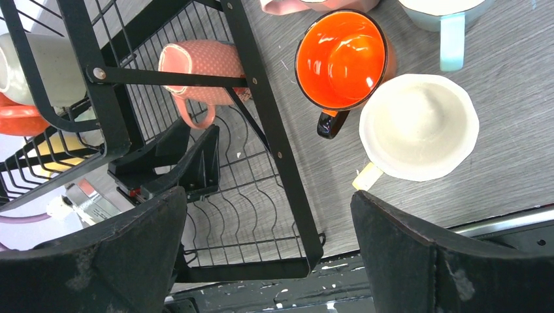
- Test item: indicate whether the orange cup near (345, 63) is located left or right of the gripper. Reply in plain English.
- Looks like right.
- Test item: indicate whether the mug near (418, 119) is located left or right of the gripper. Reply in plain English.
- Looks like right.
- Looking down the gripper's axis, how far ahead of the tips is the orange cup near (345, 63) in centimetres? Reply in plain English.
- Around 21.5 cm forward.
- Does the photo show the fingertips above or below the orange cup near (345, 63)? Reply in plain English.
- The fingertips appear below the orange cup near (345, 63) in the photo.
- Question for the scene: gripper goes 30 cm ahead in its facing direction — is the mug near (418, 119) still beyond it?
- No
